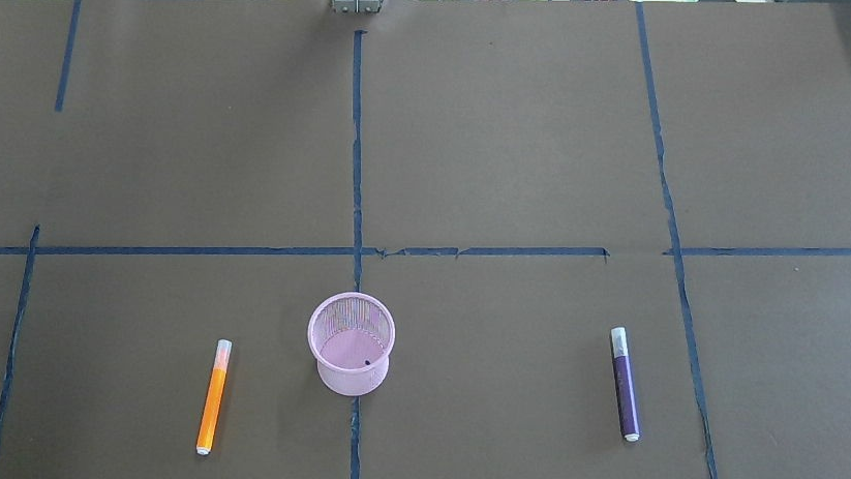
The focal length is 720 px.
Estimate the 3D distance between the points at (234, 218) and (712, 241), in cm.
60.1
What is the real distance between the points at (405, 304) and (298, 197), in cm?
20.3
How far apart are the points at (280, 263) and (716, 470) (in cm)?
55.7
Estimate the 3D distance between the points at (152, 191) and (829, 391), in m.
0.85
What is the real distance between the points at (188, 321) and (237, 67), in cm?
37.6
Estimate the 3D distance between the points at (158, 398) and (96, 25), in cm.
56.2
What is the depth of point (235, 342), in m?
0.85
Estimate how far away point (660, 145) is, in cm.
95.7
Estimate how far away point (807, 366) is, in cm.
85.2
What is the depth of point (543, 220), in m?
0.92
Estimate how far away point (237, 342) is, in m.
0.85
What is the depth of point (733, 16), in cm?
103.1
